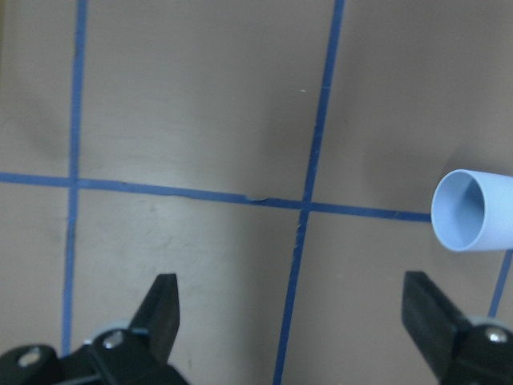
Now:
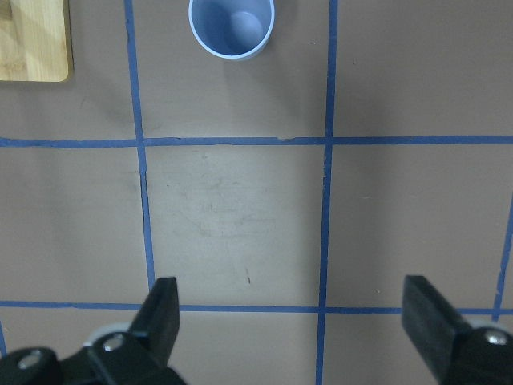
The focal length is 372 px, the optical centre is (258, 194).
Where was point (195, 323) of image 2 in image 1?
out of view
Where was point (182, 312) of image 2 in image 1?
out of view
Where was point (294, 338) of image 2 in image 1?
out of view
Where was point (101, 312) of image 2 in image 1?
out of view
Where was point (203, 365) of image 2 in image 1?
out of view
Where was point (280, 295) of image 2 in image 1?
out of view
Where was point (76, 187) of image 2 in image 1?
out of view
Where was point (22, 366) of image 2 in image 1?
on the gripper
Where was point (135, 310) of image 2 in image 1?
out of view
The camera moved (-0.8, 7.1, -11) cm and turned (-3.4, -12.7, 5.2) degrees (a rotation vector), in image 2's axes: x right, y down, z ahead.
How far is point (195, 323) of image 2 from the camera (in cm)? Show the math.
Same point in image 1: out of view, so can't triangulate
Estimated depth ≈ 52.8 cm
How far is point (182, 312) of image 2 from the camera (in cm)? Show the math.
Same point in image 1: out of view, so can't triangulate
Estimated depth ≈ 52.4 cm
